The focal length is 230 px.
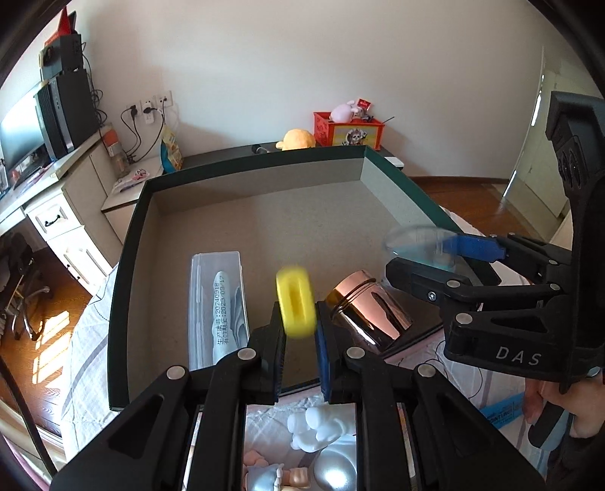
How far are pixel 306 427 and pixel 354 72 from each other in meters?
1.412

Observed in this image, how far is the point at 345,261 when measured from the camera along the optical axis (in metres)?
0.215

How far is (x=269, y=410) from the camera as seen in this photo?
129 mm

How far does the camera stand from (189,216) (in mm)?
254

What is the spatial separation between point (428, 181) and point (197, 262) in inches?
80.56

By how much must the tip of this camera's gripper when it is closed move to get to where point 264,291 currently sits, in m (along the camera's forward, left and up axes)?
(0.060, 0.027, -0.001)

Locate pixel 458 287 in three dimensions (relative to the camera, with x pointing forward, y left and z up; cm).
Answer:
(8.9, -7.5, -1.8)

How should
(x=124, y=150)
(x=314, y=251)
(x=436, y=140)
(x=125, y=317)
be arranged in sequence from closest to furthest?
1. (x=125, y=317)
2. (x=314, y=251)
3. (x=124, y=150)
4. (x=436, y=140)

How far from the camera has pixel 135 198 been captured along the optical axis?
783 millimetres

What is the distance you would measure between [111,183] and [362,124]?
4.214ft

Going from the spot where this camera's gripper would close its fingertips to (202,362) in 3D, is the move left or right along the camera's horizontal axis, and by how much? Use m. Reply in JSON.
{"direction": "left", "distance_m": 0.045}

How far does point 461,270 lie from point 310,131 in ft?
4.063

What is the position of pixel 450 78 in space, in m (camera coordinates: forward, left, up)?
(1.034, -1.083, 1.205)

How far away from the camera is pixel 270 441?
4.45 inches

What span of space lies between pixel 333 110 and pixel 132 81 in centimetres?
109.4

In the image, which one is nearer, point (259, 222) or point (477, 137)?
point (259, 222)

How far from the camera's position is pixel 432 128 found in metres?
1.330

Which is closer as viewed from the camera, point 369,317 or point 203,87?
point 369,317

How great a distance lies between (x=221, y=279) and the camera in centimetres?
12.9

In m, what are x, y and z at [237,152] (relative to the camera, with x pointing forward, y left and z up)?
(1.082, 0.302, 0.492)

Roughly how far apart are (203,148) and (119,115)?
535 mm

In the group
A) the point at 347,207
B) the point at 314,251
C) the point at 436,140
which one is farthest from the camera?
the point at 436,140

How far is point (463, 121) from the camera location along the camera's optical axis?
4.295 ft

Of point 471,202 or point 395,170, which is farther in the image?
point 471,202

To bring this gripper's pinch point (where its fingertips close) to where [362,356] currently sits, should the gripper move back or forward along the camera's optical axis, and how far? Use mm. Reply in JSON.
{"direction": "back", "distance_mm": 57}

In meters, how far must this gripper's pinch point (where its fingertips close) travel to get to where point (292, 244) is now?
0.105

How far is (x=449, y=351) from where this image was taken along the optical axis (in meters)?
0.070
